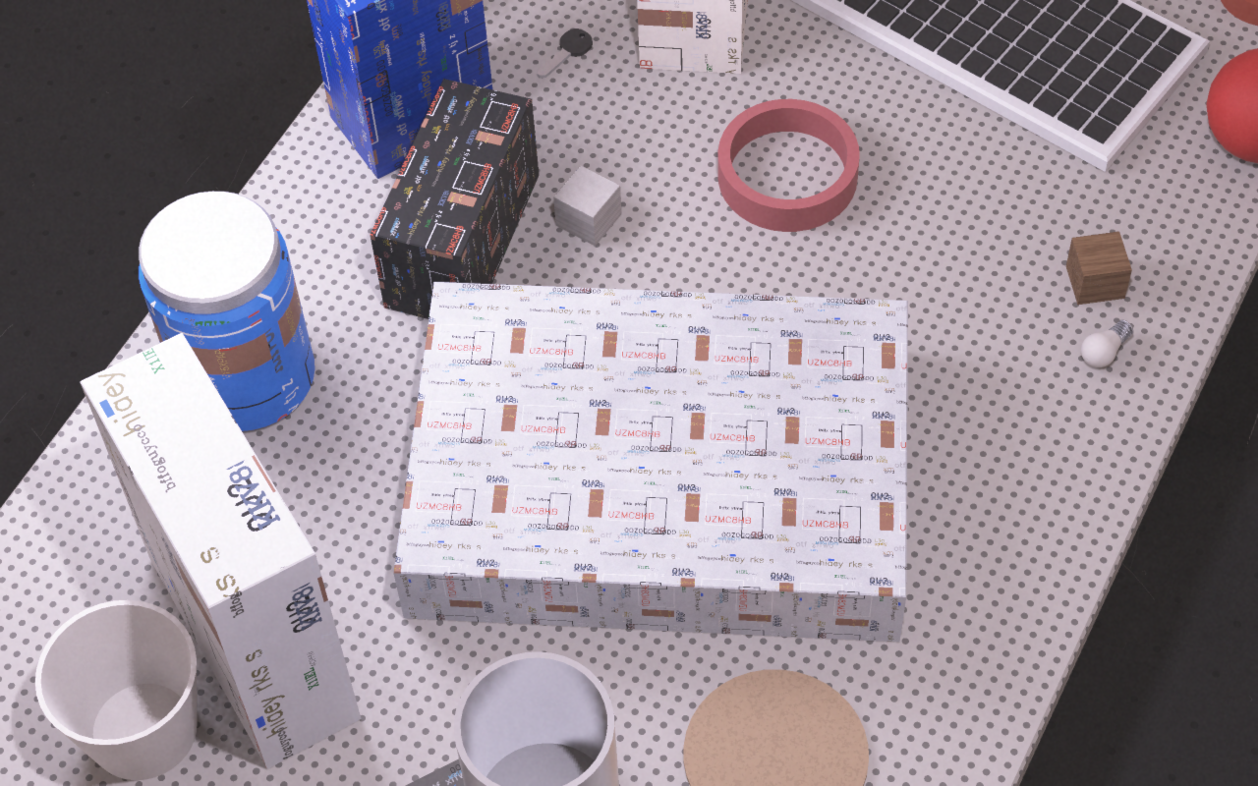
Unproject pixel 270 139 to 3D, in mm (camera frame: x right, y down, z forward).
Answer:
(-379, -269, 2537)

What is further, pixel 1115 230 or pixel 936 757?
pixel 1115 230

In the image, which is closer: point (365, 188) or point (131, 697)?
point (131, 697)

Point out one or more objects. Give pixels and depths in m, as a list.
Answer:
- box (456, 196): 1.472 m
- bulb (1105, 344): 1.468 m

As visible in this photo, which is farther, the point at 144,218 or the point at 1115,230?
the point at 144,218

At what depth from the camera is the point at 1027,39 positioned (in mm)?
1610

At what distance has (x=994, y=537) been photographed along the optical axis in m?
1.420

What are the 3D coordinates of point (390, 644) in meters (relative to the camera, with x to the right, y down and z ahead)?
(-0.138, 0.146, 1.392)

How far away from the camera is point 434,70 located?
60.32 inches

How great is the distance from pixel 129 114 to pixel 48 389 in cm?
35.4

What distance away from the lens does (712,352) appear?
1.431 meters

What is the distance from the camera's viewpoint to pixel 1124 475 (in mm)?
1441

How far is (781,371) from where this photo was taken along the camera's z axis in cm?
142.2

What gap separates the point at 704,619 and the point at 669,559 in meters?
0.047

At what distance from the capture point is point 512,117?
150.5cm

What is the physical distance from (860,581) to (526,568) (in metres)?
0.188

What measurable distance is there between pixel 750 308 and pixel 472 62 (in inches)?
10.19

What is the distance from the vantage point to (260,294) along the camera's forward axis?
1380 millimetres
